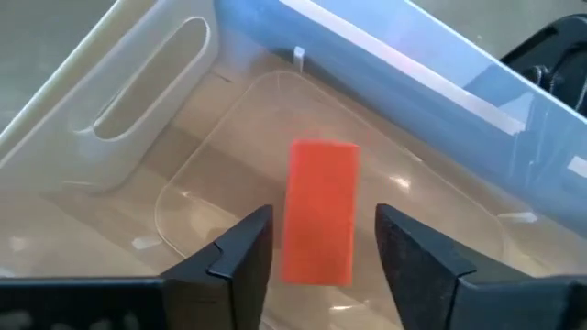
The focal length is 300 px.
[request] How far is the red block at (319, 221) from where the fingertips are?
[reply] 0.4 centimetres
